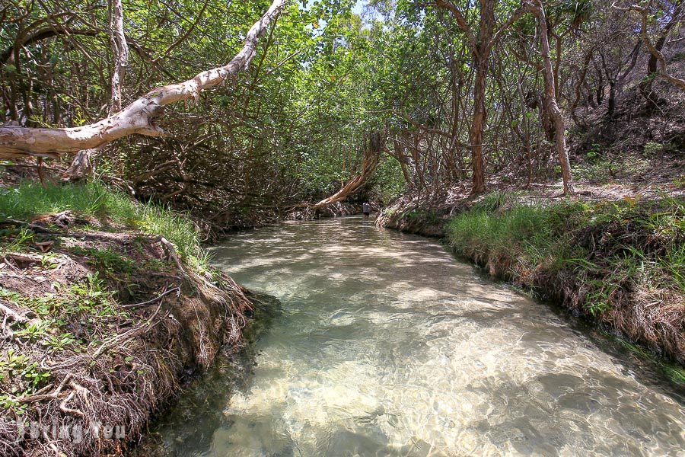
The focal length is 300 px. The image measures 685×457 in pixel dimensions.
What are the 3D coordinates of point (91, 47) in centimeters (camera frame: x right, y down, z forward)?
(-485, -349, 588)

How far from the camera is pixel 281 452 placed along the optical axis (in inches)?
68.2

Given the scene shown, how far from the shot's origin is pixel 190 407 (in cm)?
201

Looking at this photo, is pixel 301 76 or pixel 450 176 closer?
pixel 301 76

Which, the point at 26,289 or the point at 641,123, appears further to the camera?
the point at 641,123

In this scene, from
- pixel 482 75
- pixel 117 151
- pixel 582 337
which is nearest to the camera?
pixel 582 337

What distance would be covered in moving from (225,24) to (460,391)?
746cm

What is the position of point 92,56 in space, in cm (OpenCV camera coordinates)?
(-496, -340, 603)

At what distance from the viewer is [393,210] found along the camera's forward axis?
13.5m

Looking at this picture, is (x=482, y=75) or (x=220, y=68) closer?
(x=220, y=68)

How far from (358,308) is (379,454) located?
2.05 m

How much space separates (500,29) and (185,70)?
24.0 feet

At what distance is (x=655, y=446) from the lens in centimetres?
175

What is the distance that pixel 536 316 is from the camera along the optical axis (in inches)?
136

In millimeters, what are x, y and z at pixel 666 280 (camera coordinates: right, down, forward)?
(2879, 463, 2701)

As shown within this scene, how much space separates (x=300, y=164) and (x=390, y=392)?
10.00 m

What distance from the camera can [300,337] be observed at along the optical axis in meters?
3.04

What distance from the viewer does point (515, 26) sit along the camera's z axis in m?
7.79

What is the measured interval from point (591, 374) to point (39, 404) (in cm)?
351

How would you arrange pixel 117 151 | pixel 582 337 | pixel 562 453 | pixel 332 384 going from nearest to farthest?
pixel 562 453, pixel 332 384, pixel 582 337, pixel 117 151

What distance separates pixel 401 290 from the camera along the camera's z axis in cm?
441

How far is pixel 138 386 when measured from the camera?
1.78 metres

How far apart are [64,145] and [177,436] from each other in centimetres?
215
